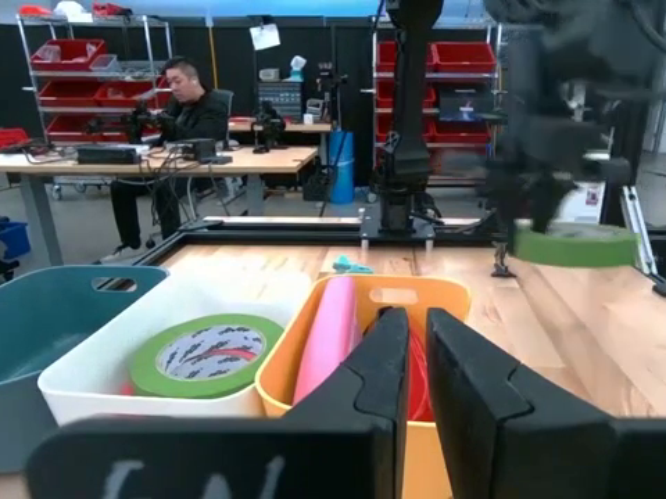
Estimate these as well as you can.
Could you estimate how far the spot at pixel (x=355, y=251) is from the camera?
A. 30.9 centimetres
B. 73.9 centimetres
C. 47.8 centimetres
B
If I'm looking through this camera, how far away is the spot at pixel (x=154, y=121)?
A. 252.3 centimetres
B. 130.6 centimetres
A
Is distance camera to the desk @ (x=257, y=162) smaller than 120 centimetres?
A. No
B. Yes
A
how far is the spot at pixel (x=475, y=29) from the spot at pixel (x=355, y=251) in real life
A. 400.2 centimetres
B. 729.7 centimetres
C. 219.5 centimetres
A
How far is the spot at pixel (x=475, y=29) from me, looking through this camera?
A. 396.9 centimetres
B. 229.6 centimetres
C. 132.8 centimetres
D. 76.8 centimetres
A
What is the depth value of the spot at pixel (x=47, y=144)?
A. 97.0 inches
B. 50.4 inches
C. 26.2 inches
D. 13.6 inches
A
